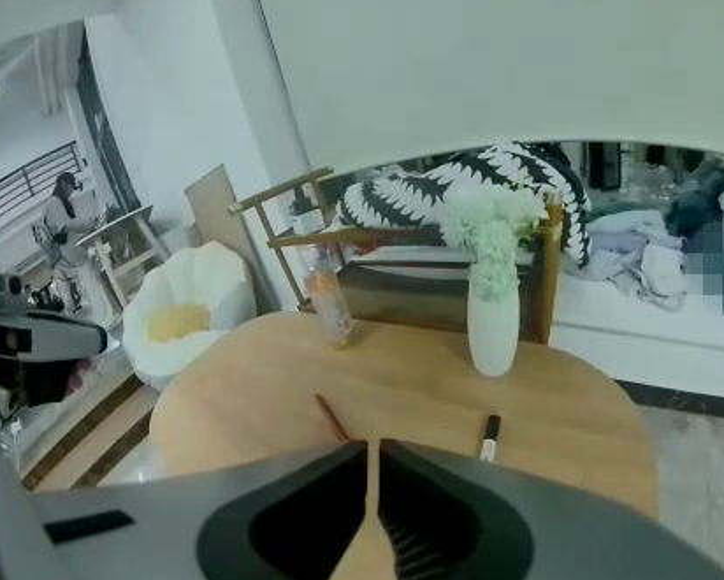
- Which one is more in the foreground, the black marker near [492, 431] or point [304, 377]?
- The black marker near [492, 431]
- How far off is the red pen near [329, 417] from whoever took this picture in centimetres? No need to be exact.
- Around 41cm
- Depth reading at point [352, 74] in centimetres? No need to be exact.
- Around 84cm
- Check if point [591, 296] is closer to camera than point [375, 366].
- No
- Give the depth of point [317, 327] relative to the camera. In centimetres, please. No need to be exact.
- Around 68cm
- Point [250, 417] is how far from the camera in centimetres? No need to be exact.
- Around 46cm
- Report the depth value at point [392, 399]. In centimetres, please. No need to be exact.
- Around 41cm
- what is distance between the black marker near [492, 431] and the red pen near [329, 417]
In centimetres, please. No need to be exact.
- Around 25cm
